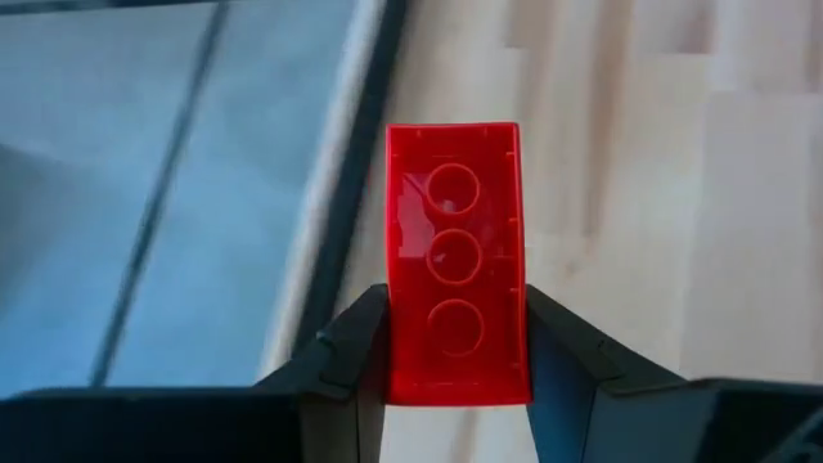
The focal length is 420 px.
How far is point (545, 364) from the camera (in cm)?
8.0
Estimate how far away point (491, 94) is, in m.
0.262
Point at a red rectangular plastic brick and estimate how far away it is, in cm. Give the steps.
Location: (455, 263)
Opposite edges: (455, 125), (459, 404)
Span in pixels = √((459 − 455)² + (404 − 125)²) = 279 px
Real span ≈ 6.4 cm
Distance = focal length × real span ÷ span in pixels = 420 × 6.4 ÷ 279 = 9.6 cm
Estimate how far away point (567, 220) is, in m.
0.229
